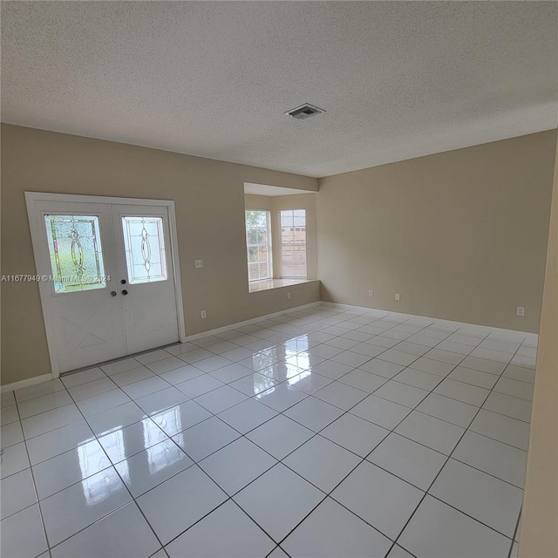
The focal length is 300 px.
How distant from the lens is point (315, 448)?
206cm

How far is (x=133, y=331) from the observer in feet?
12.8

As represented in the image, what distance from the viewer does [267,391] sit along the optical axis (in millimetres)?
2875

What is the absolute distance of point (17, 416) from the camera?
8.48 feet

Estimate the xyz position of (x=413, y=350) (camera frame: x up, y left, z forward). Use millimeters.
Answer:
(-915, -1734, 3799)

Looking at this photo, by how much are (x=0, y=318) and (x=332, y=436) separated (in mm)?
3339

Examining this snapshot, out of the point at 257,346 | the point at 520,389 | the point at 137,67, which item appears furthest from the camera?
the point at 257,346

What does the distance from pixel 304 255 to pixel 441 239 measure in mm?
2817

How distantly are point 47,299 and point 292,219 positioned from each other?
4755 millimetres

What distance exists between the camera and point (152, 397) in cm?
285

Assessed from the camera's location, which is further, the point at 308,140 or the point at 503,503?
the point at 308,140

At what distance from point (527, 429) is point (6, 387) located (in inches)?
185

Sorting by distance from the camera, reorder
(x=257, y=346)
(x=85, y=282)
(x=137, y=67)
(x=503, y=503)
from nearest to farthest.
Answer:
(x=503, y=503) < (x=137, y=67) < (x=85, y=282) < (x=257, y=346)

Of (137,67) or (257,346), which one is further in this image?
(257,346)

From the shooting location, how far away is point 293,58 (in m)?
2.01

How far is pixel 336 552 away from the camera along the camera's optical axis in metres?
1.39

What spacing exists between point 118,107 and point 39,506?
3.00 metres

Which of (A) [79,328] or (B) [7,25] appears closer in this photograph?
(B) [7,25]

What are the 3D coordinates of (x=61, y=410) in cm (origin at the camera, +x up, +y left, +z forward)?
(-118, 196, 266)

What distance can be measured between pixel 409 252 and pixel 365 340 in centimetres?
185

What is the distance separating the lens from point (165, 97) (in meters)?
2.47

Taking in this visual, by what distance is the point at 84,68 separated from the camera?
2.03 meters

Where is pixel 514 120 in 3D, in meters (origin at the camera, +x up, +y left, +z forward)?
(1.75, -2.61, 3.26)
